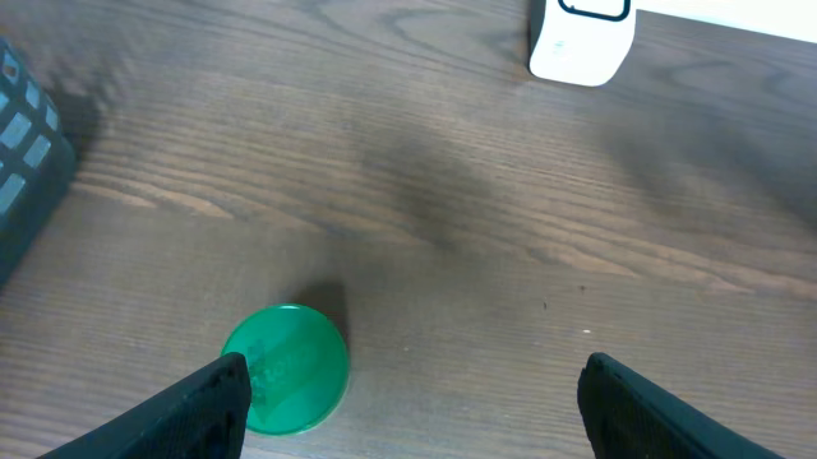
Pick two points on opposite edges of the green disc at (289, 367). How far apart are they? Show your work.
Real span ≈ 6.4 cm
Edge pixels: (269, 307), (311, 428)
Apparent span = √((311 - 269)² + (428 - 307)²) = 128 px
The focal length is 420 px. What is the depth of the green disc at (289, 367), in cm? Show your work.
Distance from the camera = focal length · real span / apparent span = 420 · 6.4 / 128 = 21.0 cm
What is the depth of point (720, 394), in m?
0.320
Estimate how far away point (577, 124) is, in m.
0.411
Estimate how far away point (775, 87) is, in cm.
47.4
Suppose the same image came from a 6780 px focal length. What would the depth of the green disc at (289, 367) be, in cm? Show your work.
Distance from the camera = focal length · real span / apparent span = 6780 · 6.4 / 128 = 339.0 cm
